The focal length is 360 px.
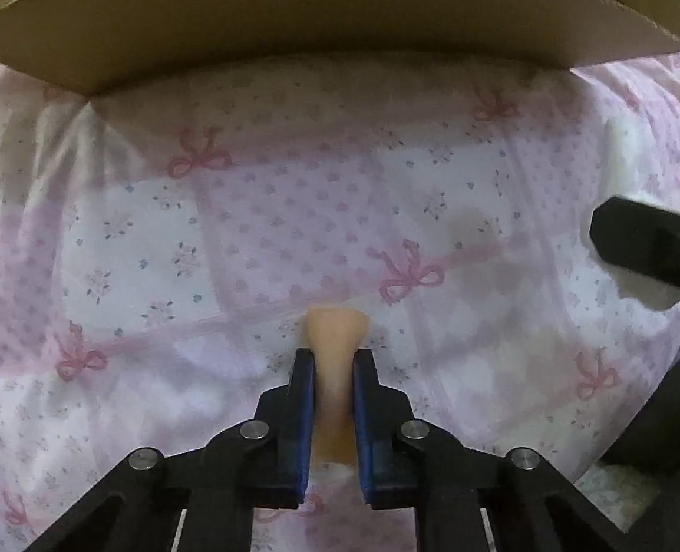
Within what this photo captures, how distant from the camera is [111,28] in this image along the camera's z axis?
0.072 meters

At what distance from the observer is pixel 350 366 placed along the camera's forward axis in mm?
114

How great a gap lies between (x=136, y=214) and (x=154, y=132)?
0.033m

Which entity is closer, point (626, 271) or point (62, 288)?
point (626, 271)

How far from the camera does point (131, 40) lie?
0.279 ft

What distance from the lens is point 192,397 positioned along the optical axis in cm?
11.2

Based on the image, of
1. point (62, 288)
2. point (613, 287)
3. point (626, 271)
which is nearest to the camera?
point (626, 271)

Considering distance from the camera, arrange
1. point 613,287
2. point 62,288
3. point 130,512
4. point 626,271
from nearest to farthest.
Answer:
1. point 130,512
2. point 626,271
3. point 62,288
4. point 613,287

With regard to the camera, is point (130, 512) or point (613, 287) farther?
point (613, 287)

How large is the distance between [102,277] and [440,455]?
0.121 metres

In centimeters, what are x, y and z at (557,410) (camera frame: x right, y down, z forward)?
(8.3, 5.2, 11.4)

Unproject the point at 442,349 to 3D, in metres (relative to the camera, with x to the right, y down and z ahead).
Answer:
(0.037, 0.027, 0.128)

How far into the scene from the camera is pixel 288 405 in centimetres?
9.1

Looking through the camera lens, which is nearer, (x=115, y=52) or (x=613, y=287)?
(x=115, y=52)

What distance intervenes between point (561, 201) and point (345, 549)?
6.57 inches

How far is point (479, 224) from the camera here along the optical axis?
0.135 meters

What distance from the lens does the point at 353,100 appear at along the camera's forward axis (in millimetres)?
133

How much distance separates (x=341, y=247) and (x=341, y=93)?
0.206 ft

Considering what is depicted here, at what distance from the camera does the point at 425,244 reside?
0.132 metres

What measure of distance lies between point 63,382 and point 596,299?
0.736 feet

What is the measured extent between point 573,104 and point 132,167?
0.212m

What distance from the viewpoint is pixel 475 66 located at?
0.144 m

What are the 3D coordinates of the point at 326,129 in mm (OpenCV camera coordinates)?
(-5, -56, 130)
